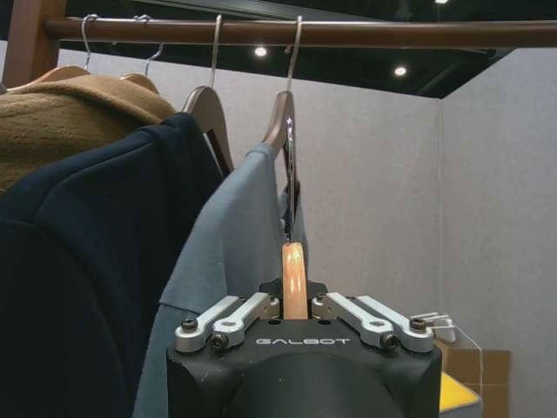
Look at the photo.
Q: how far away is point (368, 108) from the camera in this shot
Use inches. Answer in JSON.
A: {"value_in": 81.4}
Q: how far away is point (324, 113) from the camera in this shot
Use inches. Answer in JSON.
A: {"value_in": 80.3}
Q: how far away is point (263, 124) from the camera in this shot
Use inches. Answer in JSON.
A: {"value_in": 77.8}
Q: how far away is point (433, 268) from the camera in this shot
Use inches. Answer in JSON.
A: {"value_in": 79.2}
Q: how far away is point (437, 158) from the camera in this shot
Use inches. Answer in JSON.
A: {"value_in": 81.9}
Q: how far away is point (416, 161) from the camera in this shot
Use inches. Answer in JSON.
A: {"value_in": 81.5}
